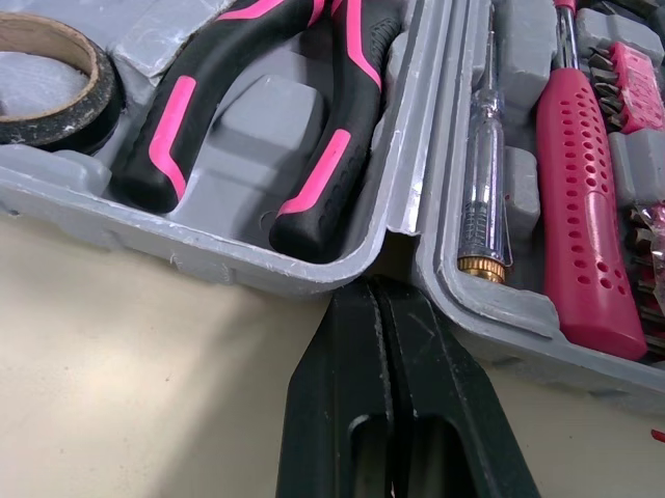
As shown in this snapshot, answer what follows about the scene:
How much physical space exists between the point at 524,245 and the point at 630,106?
0.224 feet

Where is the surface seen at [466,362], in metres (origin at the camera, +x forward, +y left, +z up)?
(0.066, -0.021, -0.018)

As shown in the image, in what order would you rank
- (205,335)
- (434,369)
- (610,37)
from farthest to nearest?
(610,37), (205,335), (434,369)

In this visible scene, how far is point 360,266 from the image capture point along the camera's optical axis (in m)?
0.079

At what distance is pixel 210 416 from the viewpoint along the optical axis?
0.081 meters

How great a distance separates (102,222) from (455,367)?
6.9 cm

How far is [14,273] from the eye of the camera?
0.086 m

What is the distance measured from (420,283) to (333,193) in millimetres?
27

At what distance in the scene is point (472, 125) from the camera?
0.377 feet

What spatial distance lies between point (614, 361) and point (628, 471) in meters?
0.028

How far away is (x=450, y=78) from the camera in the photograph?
4.45 inches

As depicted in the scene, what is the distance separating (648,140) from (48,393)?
0.170 meters

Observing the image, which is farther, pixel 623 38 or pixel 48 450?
pixel 623 38

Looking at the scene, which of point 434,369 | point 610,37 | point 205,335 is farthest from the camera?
point 610,37

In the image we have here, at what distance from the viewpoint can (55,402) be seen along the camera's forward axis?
0.078m

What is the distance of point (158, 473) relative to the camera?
76mm

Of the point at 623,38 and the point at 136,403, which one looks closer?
the point at 136,403

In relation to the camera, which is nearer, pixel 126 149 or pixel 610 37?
pixel 126 149

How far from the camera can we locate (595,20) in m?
0.157

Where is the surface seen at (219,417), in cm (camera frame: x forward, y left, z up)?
(8.1, 2.3, -3.3)

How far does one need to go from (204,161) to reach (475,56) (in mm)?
90

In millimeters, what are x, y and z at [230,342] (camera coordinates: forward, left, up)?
(87, 23, -20)

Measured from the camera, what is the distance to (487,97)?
0.402 feet
